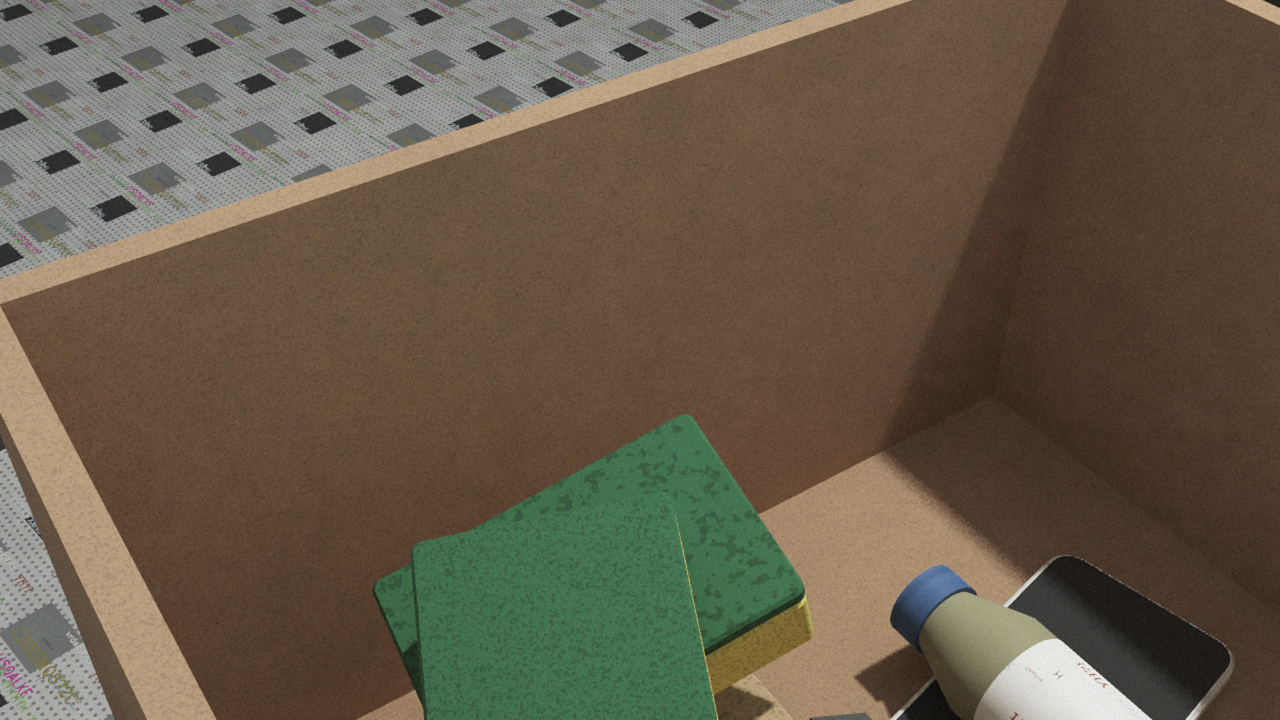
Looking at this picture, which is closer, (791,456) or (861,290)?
(861,290)

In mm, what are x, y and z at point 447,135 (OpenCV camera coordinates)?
(-54, -64, 397)

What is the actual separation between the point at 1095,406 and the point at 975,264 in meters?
0.080

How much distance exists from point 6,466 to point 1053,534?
130.4 cm

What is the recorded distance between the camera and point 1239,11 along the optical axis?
18.13 inches

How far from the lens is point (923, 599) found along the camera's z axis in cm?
49.5

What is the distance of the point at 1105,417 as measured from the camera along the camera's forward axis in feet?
1.913

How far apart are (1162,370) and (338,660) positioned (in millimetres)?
329

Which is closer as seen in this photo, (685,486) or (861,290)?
(685,486)

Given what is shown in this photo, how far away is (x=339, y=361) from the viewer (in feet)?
1.340

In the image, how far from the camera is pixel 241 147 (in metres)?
2.052

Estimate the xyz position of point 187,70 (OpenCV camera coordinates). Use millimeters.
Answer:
(-718, -459, 2227)

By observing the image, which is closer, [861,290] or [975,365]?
[861,290]

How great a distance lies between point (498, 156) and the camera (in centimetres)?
40.0

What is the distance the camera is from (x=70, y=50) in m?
2.276

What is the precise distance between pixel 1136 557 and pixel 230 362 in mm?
369

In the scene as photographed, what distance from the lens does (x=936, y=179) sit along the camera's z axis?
1.723 feet
